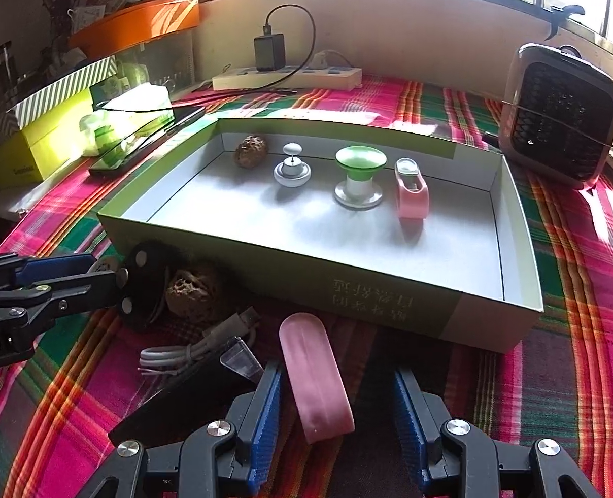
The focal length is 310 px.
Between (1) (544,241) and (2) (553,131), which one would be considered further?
(2) (553,131)

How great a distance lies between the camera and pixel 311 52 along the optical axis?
0.519 metres

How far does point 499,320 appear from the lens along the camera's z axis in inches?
4.20

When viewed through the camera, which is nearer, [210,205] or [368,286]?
[368,286]

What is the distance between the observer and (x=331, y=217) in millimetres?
198

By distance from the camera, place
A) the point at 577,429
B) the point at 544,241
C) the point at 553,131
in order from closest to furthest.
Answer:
the point at 577,429 → the point at 544,241 → the point at 553,131

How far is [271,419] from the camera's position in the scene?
85mm

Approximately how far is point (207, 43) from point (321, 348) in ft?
2.310

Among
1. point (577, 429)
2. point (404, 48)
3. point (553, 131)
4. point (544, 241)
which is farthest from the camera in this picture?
point (404, 48)

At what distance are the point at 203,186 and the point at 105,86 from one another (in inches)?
20.41

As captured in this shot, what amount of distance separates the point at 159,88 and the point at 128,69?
168mm

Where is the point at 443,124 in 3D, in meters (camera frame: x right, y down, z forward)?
(0.153, -0.149, 0.317)

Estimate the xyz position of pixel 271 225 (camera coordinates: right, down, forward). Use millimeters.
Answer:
(-22, -15, 197)

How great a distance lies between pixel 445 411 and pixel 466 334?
0.175ft

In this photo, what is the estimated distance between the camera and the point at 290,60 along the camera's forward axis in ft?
1.778

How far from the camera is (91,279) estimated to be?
0.429 ft

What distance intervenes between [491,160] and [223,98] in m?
0.411

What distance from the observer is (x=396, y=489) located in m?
0.086

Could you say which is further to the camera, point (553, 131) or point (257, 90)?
point (257, 90)

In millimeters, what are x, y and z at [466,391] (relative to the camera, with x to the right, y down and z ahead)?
(69, 60, 112)

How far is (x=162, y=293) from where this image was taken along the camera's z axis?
0.140 meters

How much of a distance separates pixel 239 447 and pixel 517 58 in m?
0.346

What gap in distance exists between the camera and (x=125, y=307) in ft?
0.442
